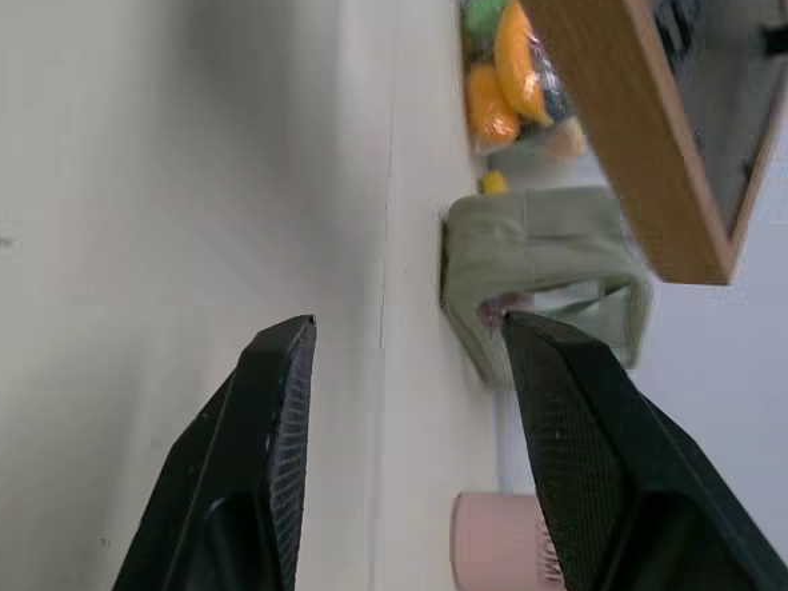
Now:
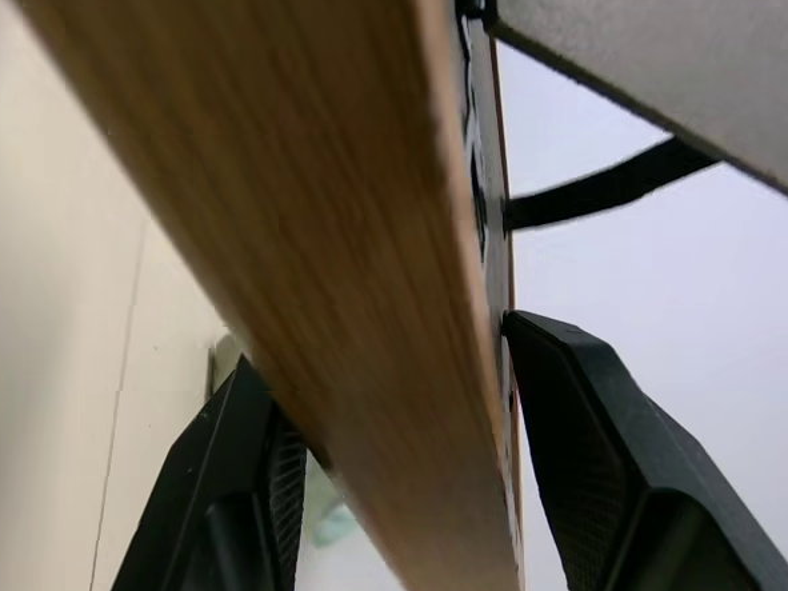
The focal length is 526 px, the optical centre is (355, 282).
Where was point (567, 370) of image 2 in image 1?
on the gripper
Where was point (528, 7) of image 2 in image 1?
out of view
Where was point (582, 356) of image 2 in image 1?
on the gripper
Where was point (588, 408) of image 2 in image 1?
on the gripper
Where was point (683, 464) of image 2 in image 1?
on the gripper
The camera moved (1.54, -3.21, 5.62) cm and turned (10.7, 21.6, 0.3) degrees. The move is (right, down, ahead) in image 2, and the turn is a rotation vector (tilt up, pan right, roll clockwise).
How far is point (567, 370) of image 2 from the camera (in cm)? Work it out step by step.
Match in image 1: it moves with the camera, so can't triangulate
Depth by eye ≈ 7.1 cm
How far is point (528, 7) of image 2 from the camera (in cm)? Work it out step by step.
Match in image 1: out of view, so can't triangulate
Depth by eye ≈ 6.0 cm
